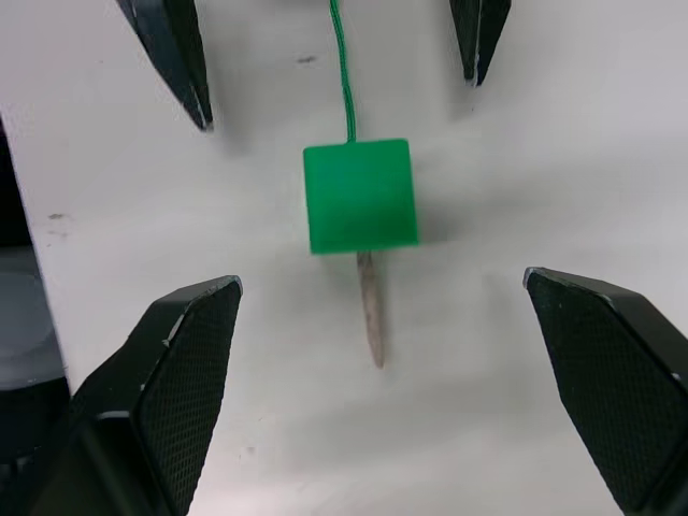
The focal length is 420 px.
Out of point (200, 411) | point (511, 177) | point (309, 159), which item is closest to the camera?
point (200, 411)

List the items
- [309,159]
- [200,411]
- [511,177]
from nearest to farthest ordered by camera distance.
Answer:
[200,411] → [309,159] → [511,177]

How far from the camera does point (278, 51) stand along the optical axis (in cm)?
13.6

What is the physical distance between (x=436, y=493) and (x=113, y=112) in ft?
0.517

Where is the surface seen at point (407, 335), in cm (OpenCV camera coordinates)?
(2.0, 2.5, 13.1)

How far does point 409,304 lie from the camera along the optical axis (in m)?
0.131

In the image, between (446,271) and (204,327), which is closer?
(204,327)

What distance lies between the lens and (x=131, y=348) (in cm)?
6.4

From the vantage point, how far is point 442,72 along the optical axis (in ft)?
0.445

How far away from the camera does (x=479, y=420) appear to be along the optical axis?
0.123m

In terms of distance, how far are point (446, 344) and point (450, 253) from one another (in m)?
0.028

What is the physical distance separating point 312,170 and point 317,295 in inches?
1.62

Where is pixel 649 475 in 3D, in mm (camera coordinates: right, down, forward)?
(47, 34, 63)

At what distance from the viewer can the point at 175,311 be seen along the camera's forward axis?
0.073 meters

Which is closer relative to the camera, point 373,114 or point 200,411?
point 200,411

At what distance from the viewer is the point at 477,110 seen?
0.441 feet

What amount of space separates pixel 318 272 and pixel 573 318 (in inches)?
2.87

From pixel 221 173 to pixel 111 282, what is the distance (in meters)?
0.050

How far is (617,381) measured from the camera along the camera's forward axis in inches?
2.72

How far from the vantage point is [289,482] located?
12.7cm

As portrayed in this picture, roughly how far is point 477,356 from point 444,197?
50mm

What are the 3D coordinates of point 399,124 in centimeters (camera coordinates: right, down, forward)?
(1.8, -4.2, 13.5)

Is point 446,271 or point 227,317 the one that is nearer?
point 227,317
